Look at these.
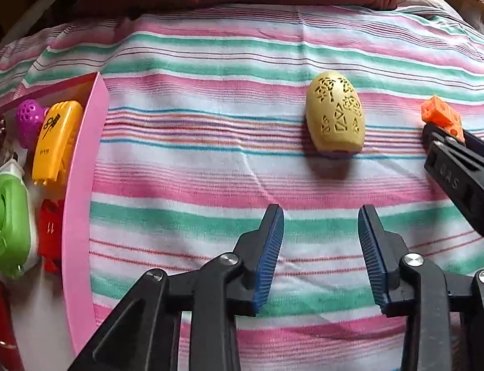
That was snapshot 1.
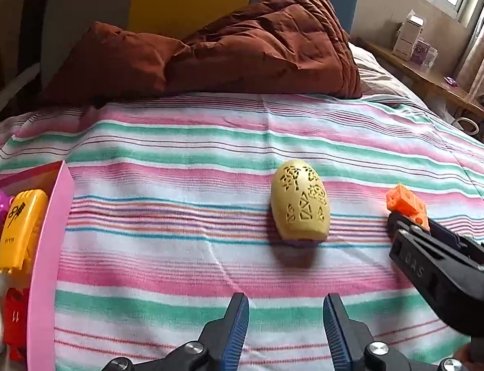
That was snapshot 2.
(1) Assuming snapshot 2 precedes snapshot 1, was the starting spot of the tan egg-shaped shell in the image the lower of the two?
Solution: yes
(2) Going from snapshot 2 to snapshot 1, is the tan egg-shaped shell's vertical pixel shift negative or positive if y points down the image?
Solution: negative
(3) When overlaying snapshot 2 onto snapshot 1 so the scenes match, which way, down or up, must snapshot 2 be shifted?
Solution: up
